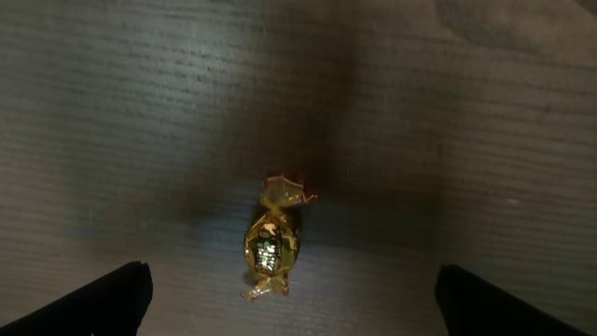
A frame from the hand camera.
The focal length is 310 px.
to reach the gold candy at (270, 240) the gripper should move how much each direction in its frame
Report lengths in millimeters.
Left: 10 mm; up: 0 mm; forward: 11 mm.
